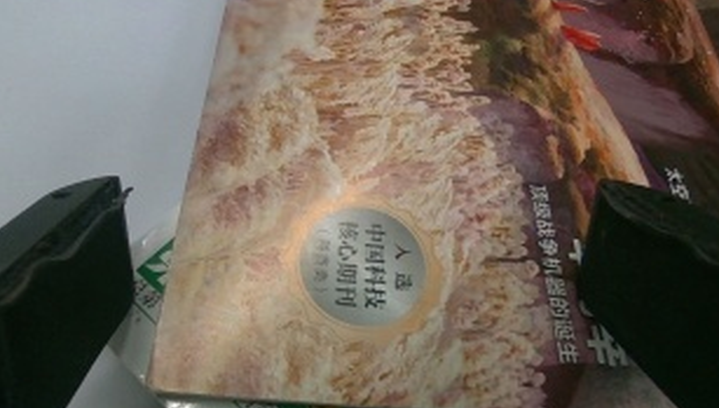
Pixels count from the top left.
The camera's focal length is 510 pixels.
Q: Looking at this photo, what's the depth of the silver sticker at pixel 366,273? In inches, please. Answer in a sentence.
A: The silver sticker at pixel 366,273 is at a depth of 3.9 in.
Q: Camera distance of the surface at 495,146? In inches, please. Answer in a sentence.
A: The z-distance from the camera to the surface at 495,146 is 4.6 in.
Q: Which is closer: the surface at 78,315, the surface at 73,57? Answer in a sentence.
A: Between the surface at 78,315 and the surface at 73,57, the lens is nearest to the surface at 78,315.
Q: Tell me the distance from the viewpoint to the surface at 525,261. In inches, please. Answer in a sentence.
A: The surface at 525,261 is at a depth of 4.1 in.
